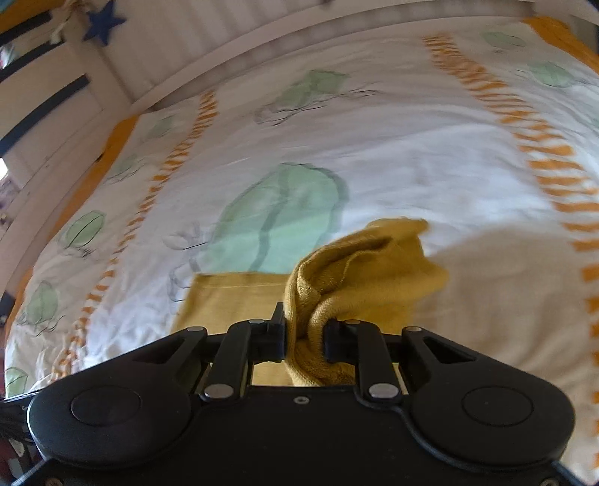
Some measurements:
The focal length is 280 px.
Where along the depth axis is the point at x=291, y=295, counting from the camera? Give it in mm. 122 mm
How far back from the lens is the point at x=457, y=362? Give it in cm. 7.0 cm
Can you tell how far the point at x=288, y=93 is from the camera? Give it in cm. 71.8 cm
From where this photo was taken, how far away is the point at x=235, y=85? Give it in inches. 33.2 in
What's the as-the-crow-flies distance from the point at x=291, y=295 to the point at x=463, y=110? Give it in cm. 43.3 cm
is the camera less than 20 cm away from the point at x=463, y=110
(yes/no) no
